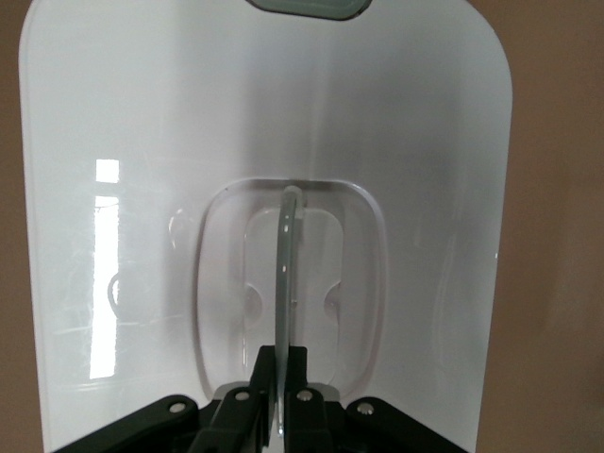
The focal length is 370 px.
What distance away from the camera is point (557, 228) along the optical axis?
1.293 feet

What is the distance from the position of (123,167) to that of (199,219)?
0.137ft

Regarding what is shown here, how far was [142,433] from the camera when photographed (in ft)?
0.32

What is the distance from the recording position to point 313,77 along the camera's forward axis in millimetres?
179

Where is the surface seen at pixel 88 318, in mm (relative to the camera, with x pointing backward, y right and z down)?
(-173, -103, 42)

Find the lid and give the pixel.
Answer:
(284, 142)

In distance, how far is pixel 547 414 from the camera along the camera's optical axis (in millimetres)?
427

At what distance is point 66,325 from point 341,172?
0.15 meters

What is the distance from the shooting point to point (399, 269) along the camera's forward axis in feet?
0.67

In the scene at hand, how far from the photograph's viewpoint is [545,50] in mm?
357

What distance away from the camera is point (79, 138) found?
16.0cm

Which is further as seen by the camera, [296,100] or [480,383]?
[480,383]

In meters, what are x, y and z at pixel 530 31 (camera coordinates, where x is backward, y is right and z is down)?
(-0.350, 0.218, -0.192)

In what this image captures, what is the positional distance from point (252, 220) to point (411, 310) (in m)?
0.10

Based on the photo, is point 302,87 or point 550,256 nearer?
point 302,87

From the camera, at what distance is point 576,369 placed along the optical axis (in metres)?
0.42

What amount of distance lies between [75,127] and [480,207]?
0.21 meters

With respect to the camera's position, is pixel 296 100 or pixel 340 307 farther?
pixel 340 307

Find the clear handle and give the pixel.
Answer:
(285,274)
